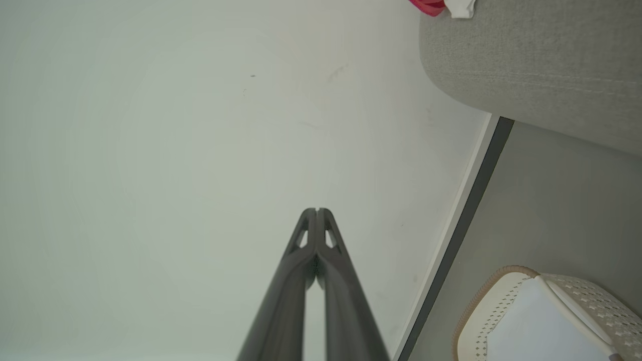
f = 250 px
Q1. Depth to the point at [415, 35], please.
Options: 0.318m | 0.205m | 0.493m | 0.132m
A1. 0.493m

Q2. Tell which is farther away: the point at [140, 85] or the point at [63, 270].
Options: the point at [63, 270] | the point at [140, 85]
A2. the point at [63, 270]

Q3. As seen in the photo, which lies farther from the camera: the point at [313, 89] or the point at [220, 310]?
Options: the point at [220, 310] | the point at [313, 89]
A3. the point at [220, 310]

Q4. How far off is the point at [313, 89] from the point at [415, 35]?
Options: 0.222m | 0.090m | 0.141m
A4. 0.222m

Q5. What depth would a depth sensor at the camera report for the point at [265, 23]?
Options: 0.917m | 0.472m | 0.243m | 1.782m
A5. 0.472m

Q6. At what distance from the camera does the point at [213, 22] appear?
Options: 0.226m | 0.109m | 0.466m
A6. 0.466m

